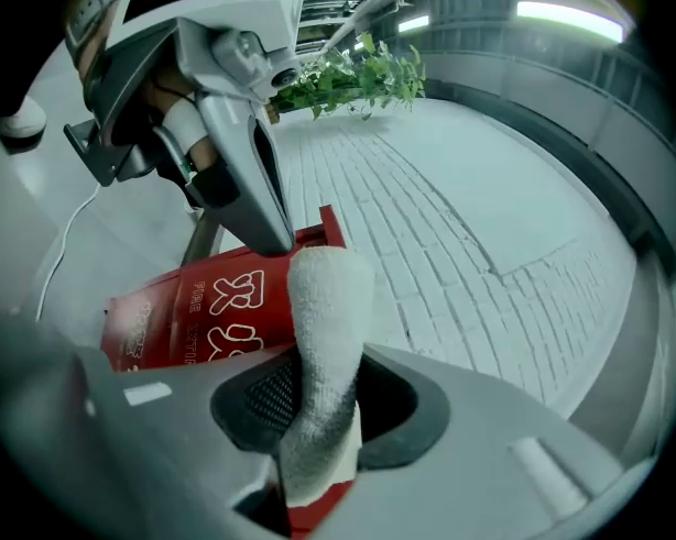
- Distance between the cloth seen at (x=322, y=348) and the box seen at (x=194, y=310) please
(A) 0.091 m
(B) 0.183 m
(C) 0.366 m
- (B)
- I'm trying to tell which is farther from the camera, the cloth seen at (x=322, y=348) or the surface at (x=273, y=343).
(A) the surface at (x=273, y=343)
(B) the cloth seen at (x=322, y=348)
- (A)
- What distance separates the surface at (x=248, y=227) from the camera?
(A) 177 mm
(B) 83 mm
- (B)
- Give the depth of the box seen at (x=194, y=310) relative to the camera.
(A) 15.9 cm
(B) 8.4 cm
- (A)
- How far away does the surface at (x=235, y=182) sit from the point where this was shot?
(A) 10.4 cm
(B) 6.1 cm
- (B)
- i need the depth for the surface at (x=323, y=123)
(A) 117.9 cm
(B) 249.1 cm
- (A)
